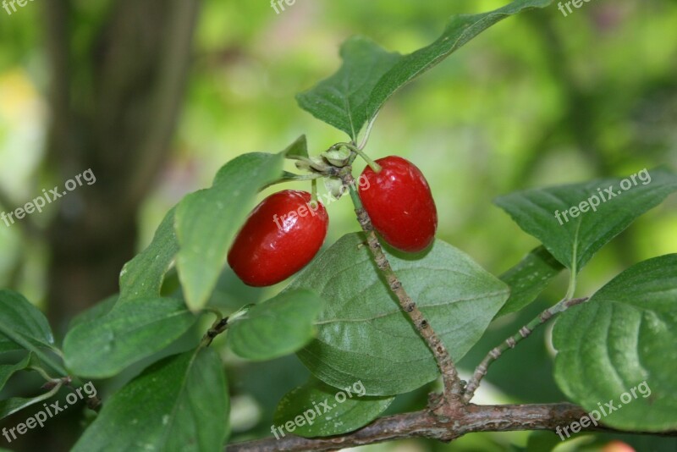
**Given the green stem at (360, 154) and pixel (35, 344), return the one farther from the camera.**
pixel (35, 344)

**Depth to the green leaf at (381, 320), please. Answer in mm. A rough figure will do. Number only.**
174

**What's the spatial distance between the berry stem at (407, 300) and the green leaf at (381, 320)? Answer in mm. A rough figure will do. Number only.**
10

